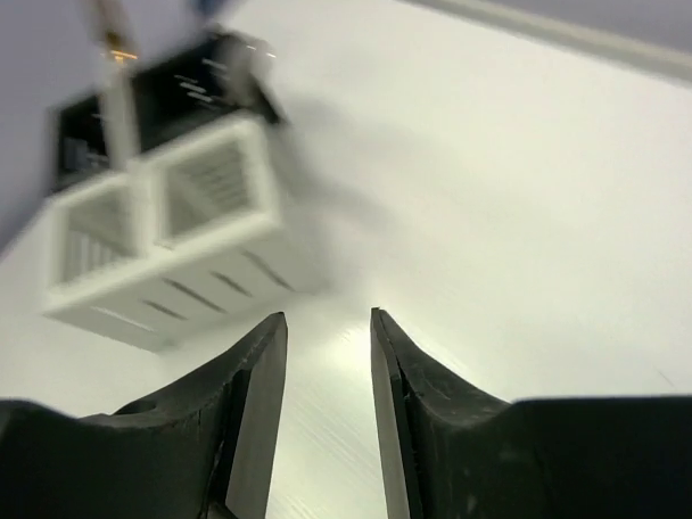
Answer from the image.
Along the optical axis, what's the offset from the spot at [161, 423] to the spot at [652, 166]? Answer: 11.8 inches
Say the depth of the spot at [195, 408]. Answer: 2.8 inches
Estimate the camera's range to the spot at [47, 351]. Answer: 18.0 inches
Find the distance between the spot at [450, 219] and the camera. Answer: 15.2 inches
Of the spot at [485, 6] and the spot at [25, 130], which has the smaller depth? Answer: the spot at [485, 6]
